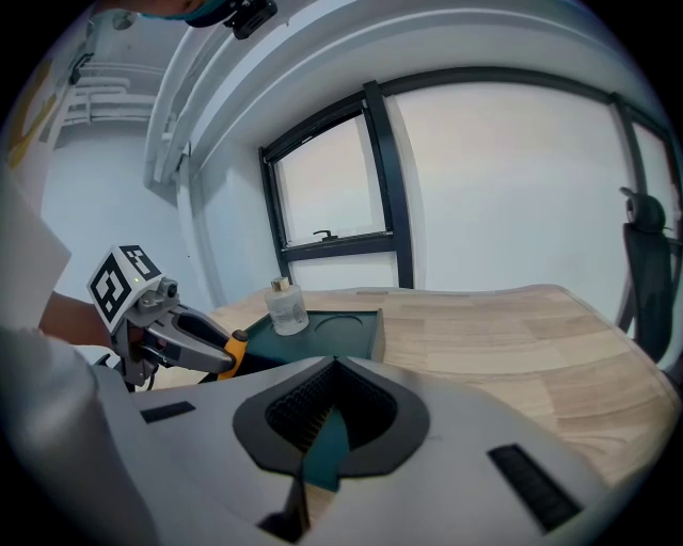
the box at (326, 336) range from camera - 244 millimeters
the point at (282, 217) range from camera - 1087 millimeters
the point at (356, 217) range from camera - 874 millimeters
